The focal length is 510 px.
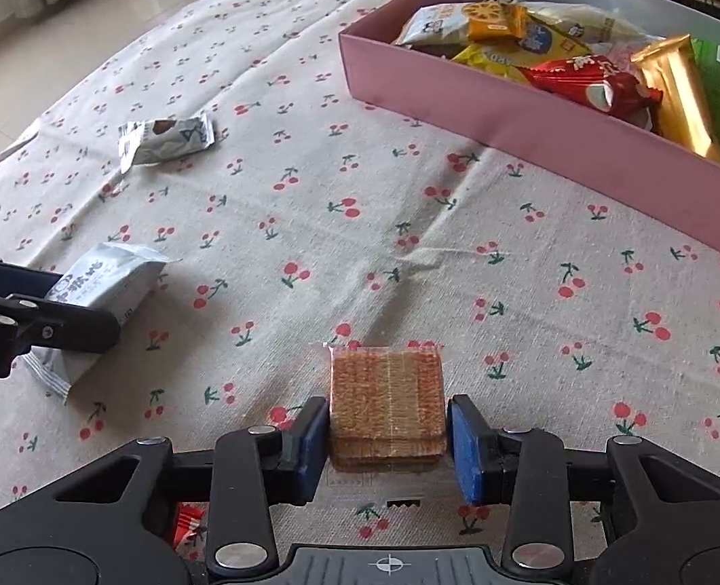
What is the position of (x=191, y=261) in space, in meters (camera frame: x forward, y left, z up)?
(0.234, 0.081, 0.015)

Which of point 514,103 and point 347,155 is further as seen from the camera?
point 347,155

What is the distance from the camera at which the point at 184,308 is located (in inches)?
8.54

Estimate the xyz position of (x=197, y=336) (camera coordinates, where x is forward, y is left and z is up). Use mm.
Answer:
(206, 68, -19)

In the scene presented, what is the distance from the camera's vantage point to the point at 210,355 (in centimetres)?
19.9

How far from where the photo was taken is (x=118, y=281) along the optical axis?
197mm

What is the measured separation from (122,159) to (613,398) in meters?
0.30

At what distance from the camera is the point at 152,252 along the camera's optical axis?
0.21 meters

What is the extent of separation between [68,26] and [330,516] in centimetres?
221.6

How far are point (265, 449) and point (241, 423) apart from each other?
9.1 cm

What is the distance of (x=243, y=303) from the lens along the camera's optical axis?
0.701ft

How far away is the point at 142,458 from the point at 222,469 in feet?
0.05

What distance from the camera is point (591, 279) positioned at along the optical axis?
0.656 feet

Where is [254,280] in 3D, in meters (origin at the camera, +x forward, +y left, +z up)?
(0.221, 0.047, 0.005)

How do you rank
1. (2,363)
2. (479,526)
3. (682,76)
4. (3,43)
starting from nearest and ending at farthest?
(2,363)
(479,526)
(682,76)
(3,43)

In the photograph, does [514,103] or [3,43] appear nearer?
[514,103]

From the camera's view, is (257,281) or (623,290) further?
(257,281)

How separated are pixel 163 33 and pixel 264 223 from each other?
1.078 ft

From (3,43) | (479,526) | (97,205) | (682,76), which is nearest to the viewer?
(479,526)

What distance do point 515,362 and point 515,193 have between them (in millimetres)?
91

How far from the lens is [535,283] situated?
202 mm

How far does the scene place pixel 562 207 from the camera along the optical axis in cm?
22.5

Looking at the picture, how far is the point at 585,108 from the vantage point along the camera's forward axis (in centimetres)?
19.7
